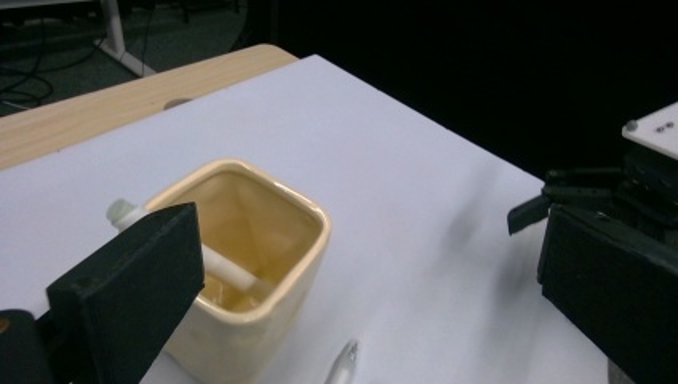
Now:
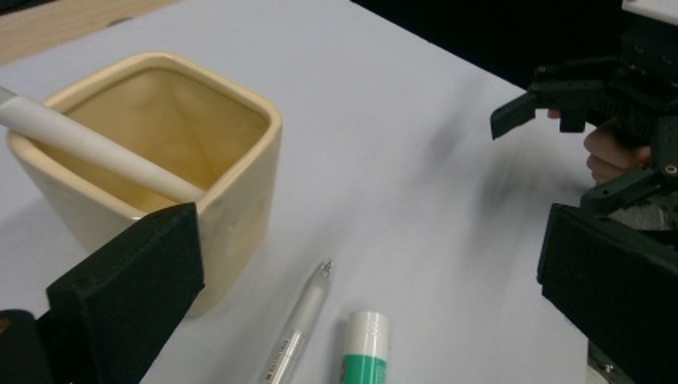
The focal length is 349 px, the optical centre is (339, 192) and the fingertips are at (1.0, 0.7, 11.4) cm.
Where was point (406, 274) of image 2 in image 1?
[427, 360]
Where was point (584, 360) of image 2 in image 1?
out of view
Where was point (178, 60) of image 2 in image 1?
[246, 166]
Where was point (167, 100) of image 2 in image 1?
[229, 194]
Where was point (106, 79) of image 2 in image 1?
[190, 183]
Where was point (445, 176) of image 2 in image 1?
[463, 262]
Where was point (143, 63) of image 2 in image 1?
[218, 168]
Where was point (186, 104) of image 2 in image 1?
[245, 199]
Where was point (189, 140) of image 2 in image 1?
[242, 226]
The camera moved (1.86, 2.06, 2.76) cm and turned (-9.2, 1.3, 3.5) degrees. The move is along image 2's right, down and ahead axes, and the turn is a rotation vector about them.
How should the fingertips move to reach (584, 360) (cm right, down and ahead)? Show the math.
Same point in image 1: out of view, so can't triangulate
Depth ≈ 25.1 cm
Right of the camera ≈ 17.9 cm
Down from the camera ≈ 12.3 cm
From the fingertips = (right, down, depth) − fingertips = (17.9, 12.3, 25.1) − (1.0, 0.7, 11.4) = (16.9, 11.6, 13.7) cm
If I closed now, would that point be between the fingertips? no
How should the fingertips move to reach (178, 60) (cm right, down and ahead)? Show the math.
Same point in image 1: (246, 166)
Lens distortion: small
Corrected for the turn = (246, 166) rotated by (9.2, -1.3, -3.5) degrees = (232, 114)
Parallax in x = 232 − 178 = 54 px
Pixels from centre = 232 − 339 = -107 px
Depth = (focal length × move right − pixels from centre × move ahead) ÷ parallax = (349 × 1.86 − (-107) × 2.76) ÷ 54 = (649.14 − (-295.32)) ÷ 54 = 944.46 ÷ 54 = 17.5 cm
Right of the camera ≈ -8.2 cm
Down from the camera ≈ -6.7 cm
From the fingertips = (right, down, depth) − fingertips = (-8.2, -6.7, 17.5) − (1.0, 0.7, 11.4) = (-9.2, -7.4, 6.1) cm
If I closed now, would that point be between the fingertips? no
